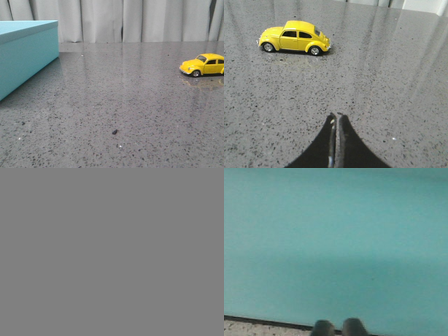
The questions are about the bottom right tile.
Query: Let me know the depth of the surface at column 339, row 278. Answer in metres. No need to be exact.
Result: 0.15
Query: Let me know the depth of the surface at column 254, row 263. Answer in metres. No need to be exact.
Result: 0.15
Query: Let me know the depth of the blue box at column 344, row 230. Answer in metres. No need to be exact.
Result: 0.14
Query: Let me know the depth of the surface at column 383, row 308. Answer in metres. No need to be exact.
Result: 0.16
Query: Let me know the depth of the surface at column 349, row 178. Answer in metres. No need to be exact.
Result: 0.13
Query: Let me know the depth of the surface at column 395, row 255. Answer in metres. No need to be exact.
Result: 0.14
